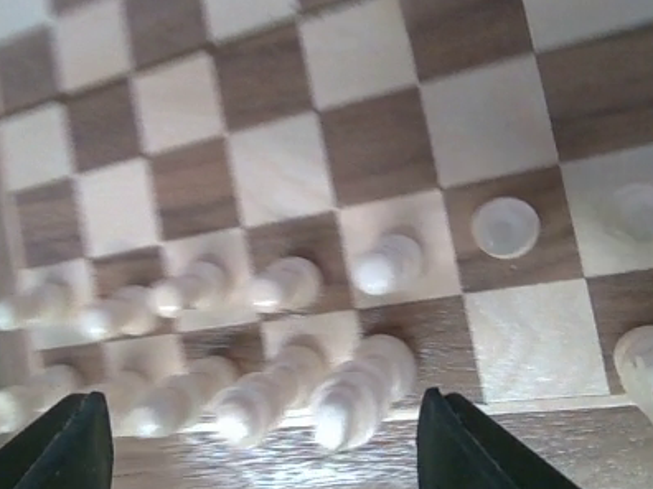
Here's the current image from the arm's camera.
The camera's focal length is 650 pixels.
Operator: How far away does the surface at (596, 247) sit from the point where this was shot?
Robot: 6.7 in
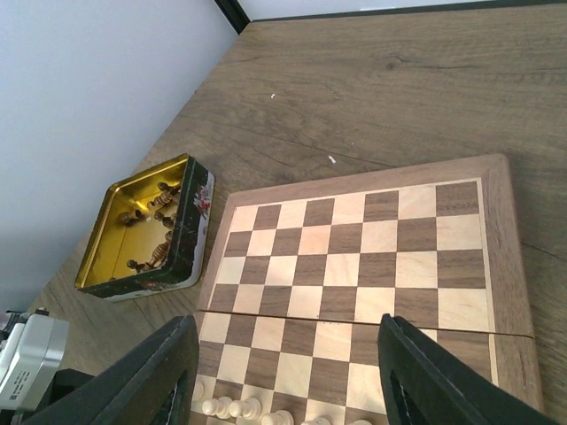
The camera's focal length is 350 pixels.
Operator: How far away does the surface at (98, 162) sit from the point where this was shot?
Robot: 25.8 in
